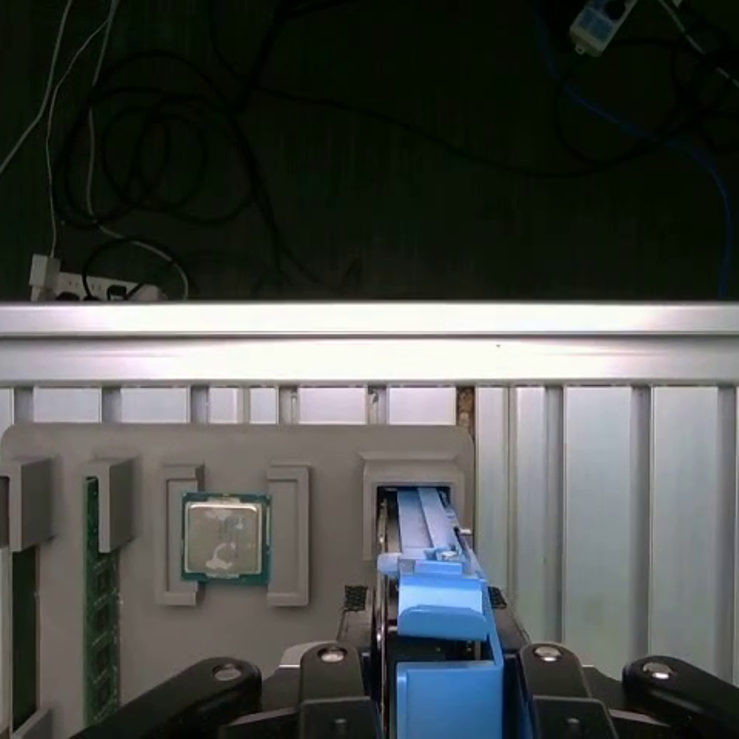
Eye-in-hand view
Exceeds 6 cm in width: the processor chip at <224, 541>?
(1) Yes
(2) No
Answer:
(2) No
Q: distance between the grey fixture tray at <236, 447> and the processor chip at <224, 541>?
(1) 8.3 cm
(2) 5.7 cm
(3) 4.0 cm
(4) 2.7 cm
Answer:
(3) 4.0 cm
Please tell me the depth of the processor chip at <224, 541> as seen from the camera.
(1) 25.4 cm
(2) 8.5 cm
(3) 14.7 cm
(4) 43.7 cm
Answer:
(1) 25.4 cm
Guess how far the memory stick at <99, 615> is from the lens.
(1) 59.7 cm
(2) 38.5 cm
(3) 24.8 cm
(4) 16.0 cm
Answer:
(3) 24.8 cm
